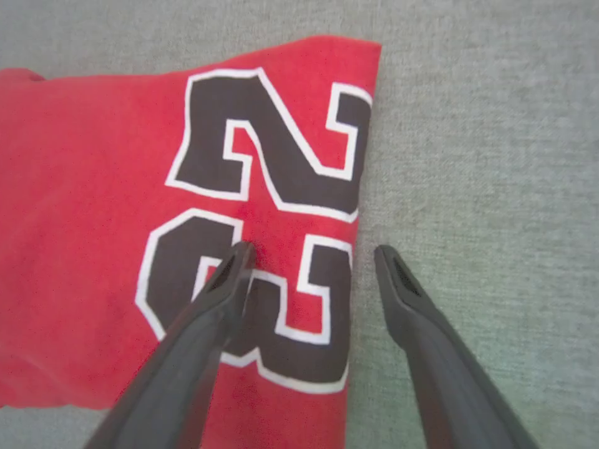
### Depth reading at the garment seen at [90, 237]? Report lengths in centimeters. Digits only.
11.7

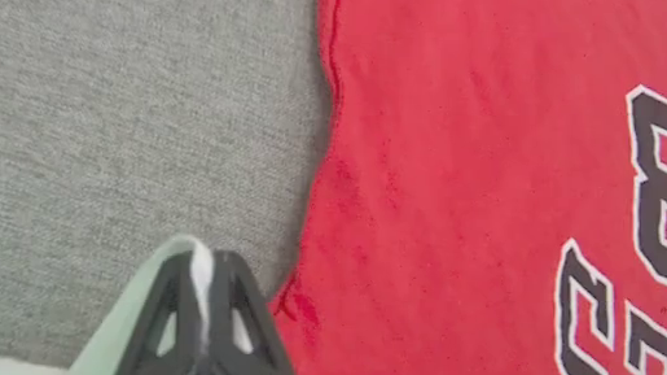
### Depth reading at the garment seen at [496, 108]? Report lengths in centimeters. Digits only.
22.1

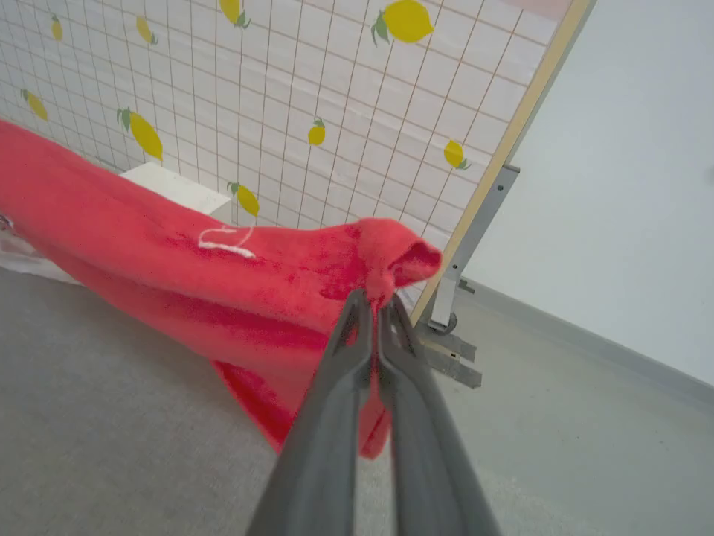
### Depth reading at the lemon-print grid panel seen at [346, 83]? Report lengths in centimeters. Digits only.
57.2

